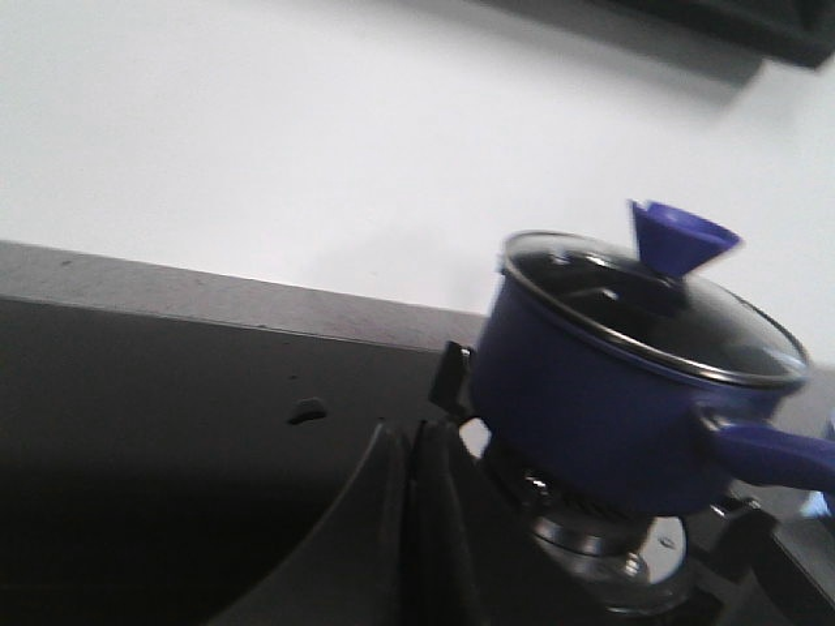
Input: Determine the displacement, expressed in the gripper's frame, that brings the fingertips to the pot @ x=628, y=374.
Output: Right: 9.5 cm; down: 6.4 cm; forward: 15.3 cm
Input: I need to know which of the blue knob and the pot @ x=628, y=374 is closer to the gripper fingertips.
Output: The pot
